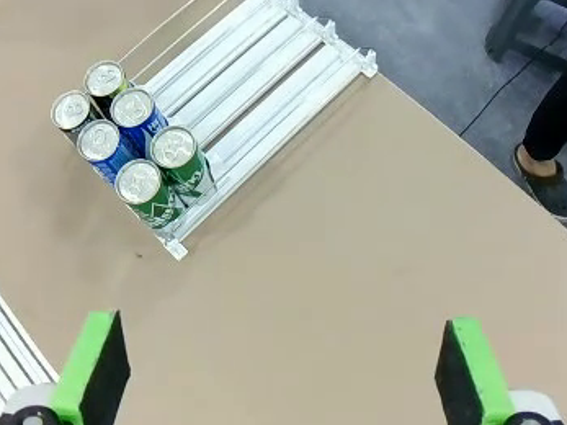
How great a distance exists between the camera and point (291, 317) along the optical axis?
2.326ft

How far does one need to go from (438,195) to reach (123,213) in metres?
0.415

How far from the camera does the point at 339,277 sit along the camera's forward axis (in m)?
0.719

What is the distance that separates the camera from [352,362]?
687 mm

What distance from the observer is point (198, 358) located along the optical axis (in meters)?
0.703

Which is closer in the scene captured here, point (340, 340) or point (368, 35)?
point (340, 340)

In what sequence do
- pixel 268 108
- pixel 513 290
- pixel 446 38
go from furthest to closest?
1. pixel 446 38
2. pixel 268 108
3. pixel 513 290

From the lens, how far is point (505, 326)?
0.683 metres

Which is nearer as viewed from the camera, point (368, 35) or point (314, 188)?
point (314, 188)

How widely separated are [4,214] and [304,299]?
44.4 cm

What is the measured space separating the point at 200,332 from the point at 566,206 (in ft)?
4.146

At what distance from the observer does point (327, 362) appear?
0.689 m

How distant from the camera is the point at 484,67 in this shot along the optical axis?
70.12 inches

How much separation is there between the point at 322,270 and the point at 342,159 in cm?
15.0

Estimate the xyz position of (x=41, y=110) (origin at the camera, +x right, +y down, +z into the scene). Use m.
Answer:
(-0.366, -0.150, 0.828)

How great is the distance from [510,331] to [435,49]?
4.364 feet

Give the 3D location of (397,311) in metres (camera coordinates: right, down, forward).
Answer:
(0.139, 0.121, 0.701)

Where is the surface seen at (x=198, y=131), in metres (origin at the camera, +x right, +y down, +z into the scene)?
(-0.116, -0.109, 0.789)

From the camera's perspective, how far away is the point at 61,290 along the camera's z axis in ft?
2.433

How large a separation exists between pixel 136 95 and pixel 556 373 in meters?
0.610

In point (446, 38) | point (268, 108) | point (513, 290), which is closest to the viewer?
point (513, 290)

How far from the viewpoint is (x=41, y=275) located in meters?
0.750

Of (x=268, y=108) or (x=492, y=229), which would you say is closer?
(x=492, y=229)
